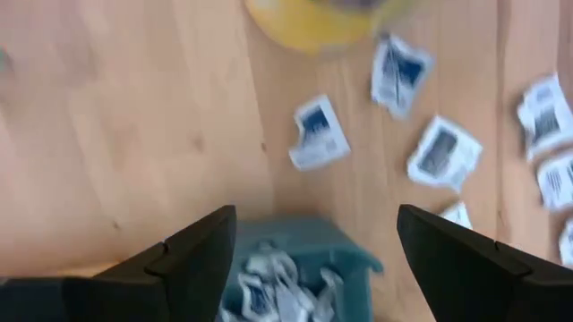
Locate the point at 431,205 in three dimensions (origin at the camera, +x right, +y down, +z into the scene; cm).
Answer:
(11.9, 3.4, 24.2)

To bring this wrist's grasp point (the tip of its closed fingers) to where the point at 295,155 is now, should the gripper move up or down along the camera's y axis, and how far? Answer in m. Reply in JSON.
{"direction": "up", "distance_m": 0.026}

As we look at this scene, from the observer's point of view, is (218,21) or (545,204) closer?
(218,21)

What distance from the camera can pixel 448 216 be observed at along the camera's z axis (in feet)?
0.791

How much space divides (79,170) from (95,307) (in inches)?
8.83

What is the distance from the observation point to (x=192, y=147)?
0.222 meters

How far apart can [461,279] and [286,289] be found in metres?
0.181

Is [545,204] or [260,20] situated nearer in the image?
[260,20]

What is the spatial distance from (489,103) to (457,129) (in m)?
0.032

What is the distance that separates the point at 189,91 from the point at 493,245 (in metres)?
0.201

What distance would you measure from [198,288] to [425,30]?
223 millimetres

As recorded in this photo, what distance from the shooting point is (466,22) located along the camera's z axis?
0.209 m

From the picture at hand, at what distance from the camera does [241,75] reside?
0.691ft

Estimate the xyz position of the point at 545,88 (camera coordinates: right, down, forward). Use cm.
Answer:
(19.8, -5.9, 22.1)

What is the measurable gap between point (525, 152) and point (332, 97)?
6.55 inches

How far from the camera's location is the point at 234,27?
20.3 cm

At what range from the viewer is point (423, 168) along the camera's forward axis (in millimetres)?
230

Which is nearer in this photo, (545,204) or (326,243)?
(326,243)

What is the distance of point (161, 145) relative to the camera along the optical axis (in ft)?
0.722

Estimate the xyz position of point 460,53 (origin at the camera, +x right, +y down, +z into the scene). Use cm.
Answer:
(12.8, -8.3, 21.4)

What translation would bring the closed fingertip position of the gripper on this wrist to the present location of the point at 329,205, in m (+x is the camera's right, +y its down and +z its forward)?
(0.023, 0.014, 0.128)

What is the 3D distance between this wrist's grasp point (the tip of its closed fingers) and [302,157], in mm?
119

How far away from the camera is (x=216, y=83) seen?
212 millimetres

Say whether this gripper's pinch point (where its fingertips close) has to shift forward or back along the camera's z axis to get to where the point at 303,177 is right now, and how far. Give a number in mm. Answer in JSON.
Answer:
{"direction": "forward", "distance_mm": 121}

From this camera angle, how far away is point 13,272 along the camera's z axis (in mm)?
235
